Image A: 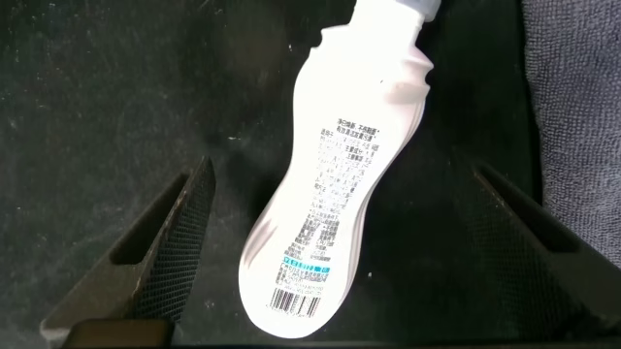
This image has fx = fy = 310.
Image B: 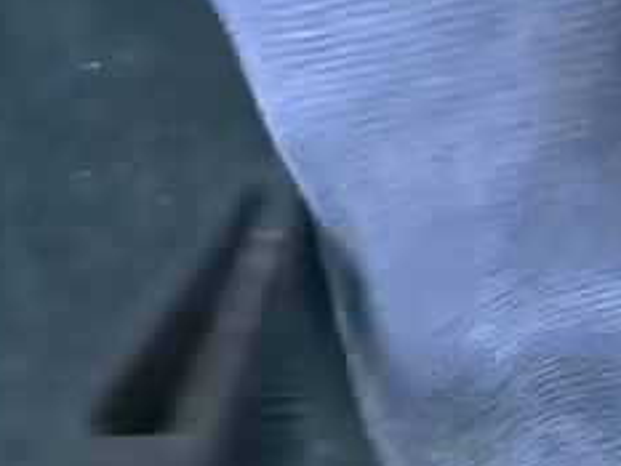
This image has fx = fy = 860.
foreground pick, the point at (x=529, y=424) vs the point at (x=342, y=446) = point at (x=529, y=424)
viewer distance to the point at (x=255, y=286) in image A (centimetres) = 13
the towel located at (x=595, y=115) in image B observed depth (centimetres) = 10
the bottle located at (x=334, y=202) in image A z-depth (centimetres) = 11
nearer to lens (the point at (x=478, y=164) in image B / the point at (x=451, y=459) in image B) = point at (x=478, y=164) in image B
